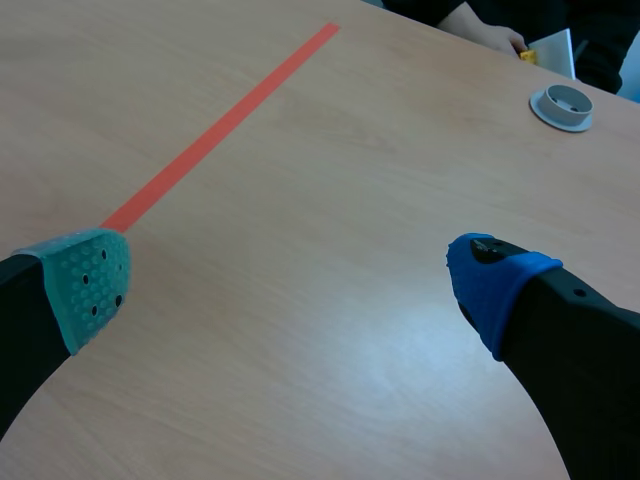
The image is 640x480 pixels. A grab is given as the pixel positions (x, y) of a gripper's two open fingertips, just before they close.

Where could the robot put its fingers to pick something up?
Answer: [[532, 93], [592, 125]]

